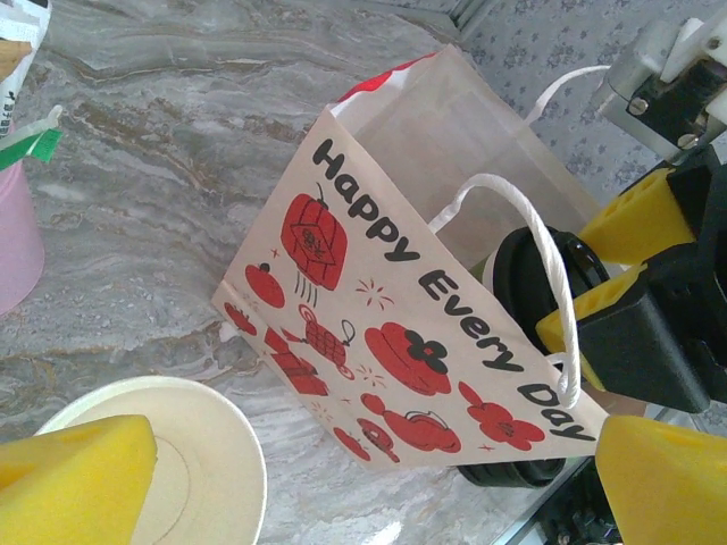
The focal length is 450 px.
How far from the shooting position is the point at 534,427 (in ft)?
0.734

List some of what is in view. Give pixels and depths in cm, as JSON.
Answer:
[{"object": "paper bag", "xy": [398, 342], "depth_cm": 24.9}]

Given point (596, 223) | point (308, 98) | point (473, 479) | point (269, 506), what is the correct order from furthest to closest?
point (308, 98), point (473, 479), point (269, 506), point (596, 223)

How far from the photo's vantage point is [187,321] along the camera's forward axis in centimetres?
38.1

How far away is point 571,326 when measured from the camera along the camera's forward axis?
159 mm

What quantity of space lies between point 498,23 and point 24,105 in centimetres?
76.6

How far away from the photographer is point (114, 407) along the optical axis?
16.8 cm

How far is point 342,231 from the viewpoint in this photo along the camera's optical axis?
8.76 inches

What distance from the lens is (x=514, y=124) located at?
26.0cm

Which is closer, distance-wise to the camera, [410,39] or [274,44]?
[274,44]

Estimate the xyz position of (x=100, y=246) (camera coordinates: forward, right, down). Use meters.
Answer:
(0.368, -0.223, -0.022)

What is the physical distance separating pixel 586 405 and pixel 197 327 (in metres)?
0.308

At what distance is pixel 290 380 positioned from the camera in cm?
39.0

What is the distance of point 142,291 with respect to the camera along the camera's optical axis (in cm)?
37.2

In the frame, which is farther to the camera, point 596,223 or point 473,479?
point 473,479

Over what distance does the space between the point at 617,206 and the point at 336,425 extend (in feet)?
0.901

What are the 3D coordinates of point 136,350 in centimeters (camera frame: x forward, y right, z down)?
(35.3, -18.5, 6.1)

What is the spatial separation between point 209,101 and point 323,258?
32.4cm
